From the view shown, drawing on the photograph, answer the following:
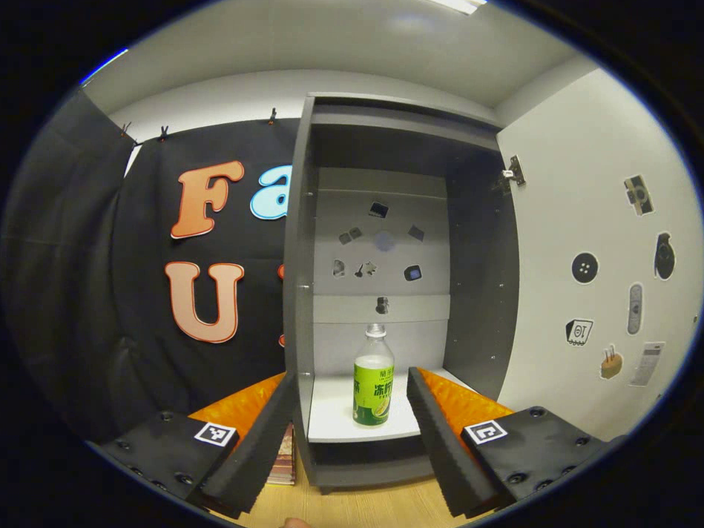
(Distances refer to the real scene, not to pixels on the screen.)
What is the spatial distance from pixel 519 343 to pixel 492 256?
21.0 centimetres

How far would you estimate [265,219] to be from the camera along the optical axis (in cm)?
76.1

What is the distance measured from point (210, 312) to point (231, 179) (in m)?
0.560

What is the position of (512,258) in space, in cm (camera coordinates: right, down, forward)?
(29.3, -1.2, 36.3)

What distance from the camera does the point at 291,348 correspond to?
27.0 cm

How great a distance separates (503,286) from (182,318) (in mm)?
987

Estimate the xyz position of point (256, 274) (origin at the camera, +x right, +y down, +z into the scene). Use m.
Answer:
(-0.316, 0.037, 0.739)

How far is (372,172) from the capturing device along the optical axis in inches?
24.72

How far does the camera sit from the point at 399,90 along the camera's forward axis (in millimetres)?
1532

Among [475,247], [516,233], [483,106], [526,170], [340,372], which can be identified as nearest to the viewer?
[526,170]

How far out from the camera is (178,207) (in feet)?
2.375

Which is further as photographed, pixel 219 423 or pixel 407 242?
pixel 407 242

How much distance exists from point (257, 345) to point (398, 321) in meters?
0.487

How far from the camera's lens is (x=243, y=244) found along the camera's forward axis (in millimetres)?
743

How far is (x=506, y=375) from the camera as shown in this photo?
1.056ft

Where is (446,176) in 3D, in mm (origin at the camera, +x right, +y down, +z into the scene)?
(280, -294, 622)

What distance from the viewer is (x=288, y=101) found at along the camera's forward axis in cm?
131.9

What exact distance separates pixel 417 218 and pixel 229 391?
37.85 inches

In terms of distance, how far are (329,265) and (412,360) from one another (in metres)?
0.372

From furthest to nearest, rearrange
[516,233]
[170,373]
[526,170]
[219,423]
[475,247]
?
[170,373]
[475,247]
[516,233]
[526,170]
[219,423]

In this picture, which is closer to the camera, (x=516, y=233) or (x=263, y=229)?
(x=516, y=233)

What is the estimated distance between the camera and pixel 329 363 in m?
0.567
